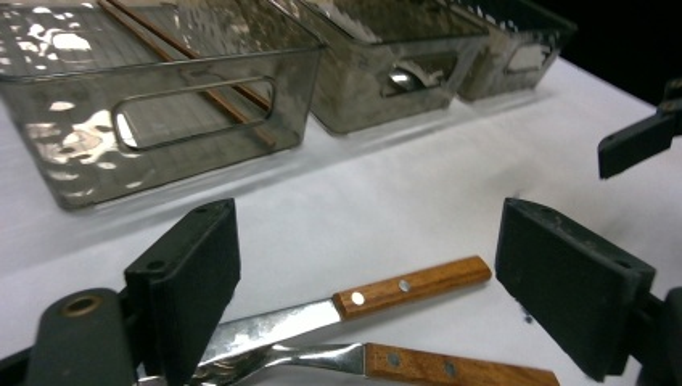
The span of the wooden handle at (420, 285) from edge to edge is 1.4 cm.
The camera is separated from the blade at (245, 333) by 14.4 cm.
